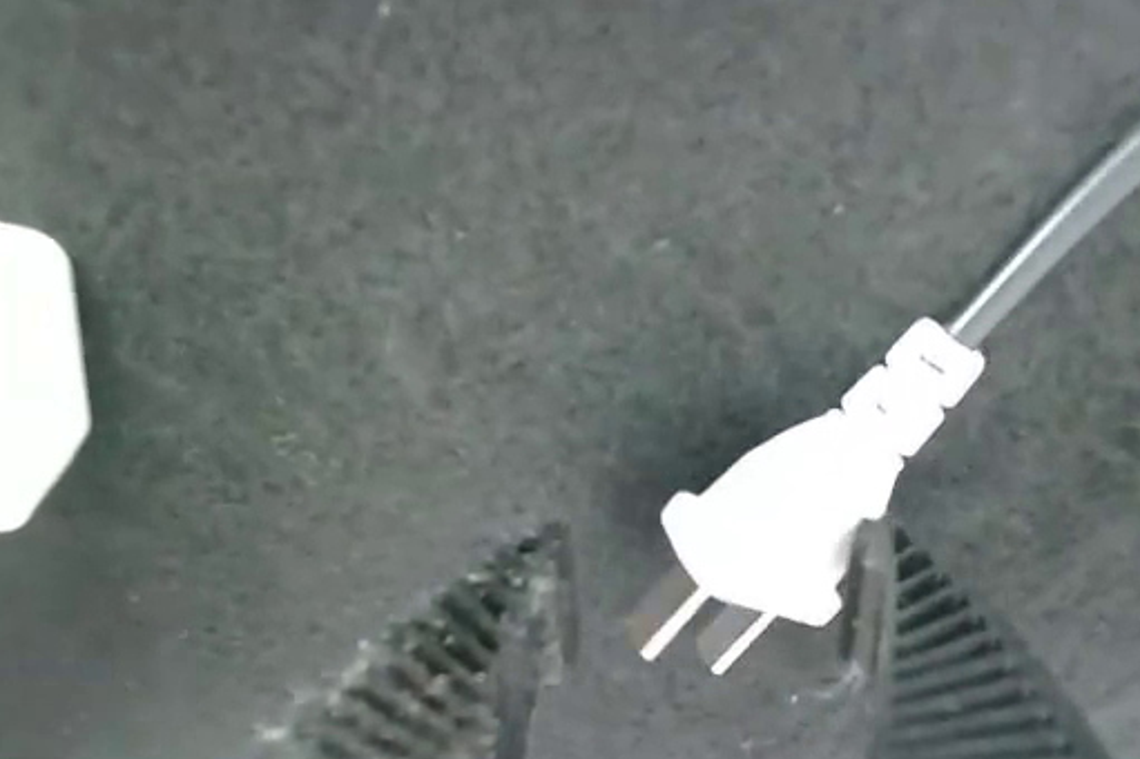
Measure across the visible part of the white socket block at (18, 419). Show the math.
Real size: about 3.2 cm
Endpoints: (18, 226), (18, 527)
Size in pixels = 527 - 226 = 301 px
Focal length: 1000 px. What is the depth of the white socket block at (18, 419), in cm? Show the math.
Distance from the camera = focal length * real size / size in pixels = 1000 * 3.2 / 301 = 10.6 cm
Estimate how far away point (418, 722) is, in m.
0.092
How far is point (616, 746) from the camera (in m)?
0.149
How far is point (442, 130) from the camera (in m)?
0.100
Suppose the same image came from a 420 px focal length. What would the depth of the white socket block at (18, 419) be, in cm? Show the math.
Distance from the camera = focal length * real size / size in pixels = 420 * 3.2 / 301 = 4.5 cm
